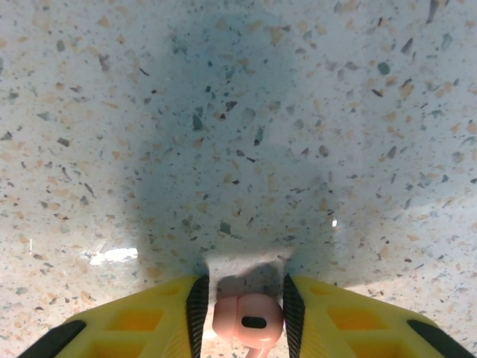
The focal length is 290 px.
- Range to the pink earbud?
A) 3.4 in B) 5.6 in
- A) 3.4 in
